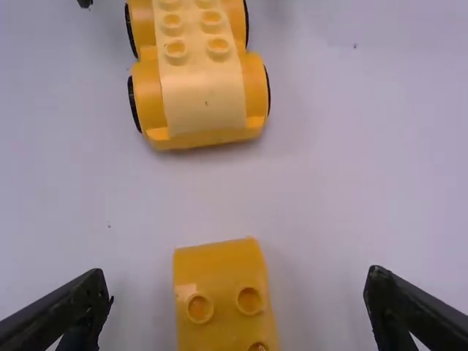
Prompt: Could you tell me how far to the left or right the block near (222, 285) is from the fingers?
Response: 0.5 centimetres left, roughly.

